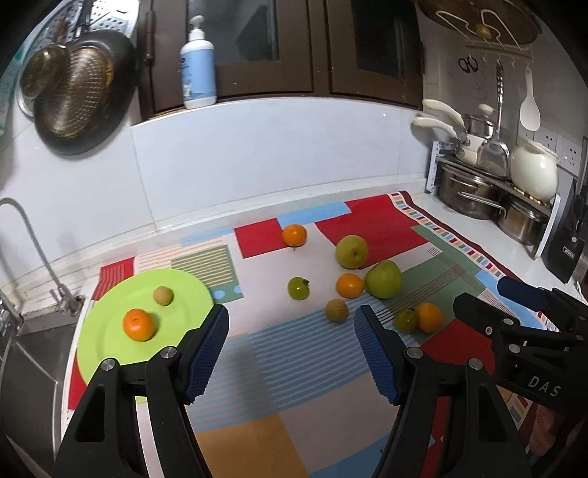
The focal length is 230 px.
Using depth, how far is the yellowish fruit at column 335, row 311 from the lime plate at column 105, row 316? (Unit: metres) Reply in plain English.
About 0.332 m apart.
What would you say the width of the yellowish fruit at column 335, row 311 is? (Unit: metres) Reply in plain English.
Probably around 0.027 m.
